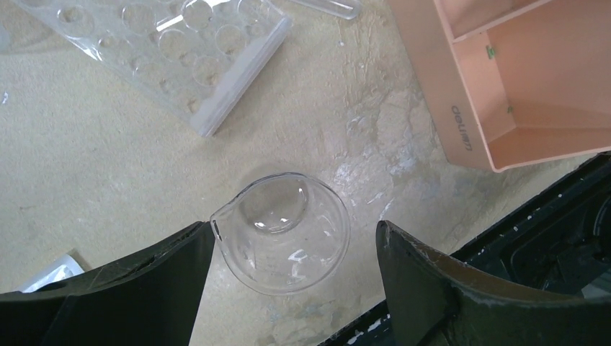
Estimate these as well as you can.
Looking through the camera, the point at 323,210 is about 213 millimeters away.
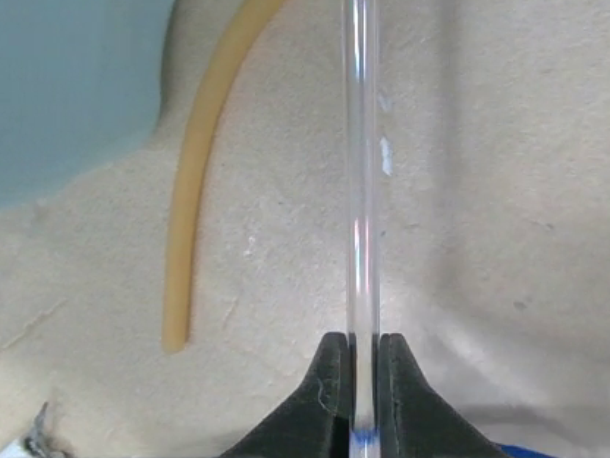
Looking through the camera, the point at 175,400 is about 211 millimeters away.
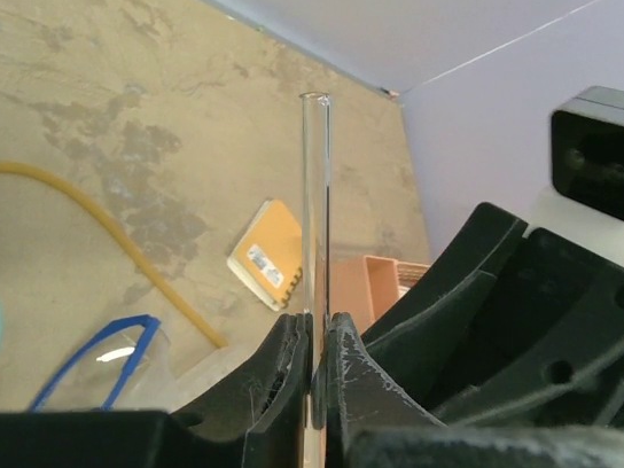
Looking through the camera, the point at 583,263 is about 171 millimeters away.
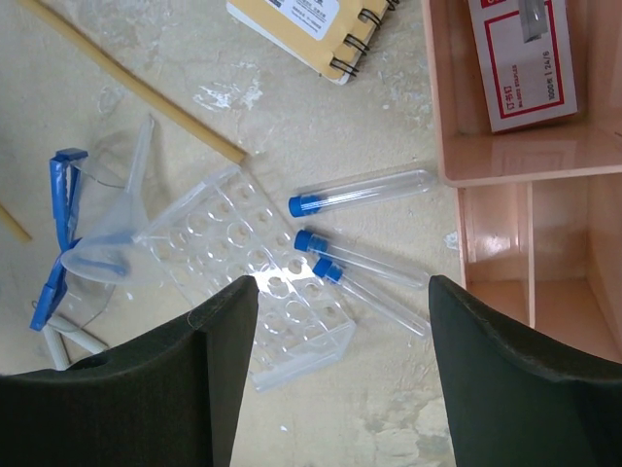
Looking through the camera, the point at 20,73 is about 301 millimeters away.
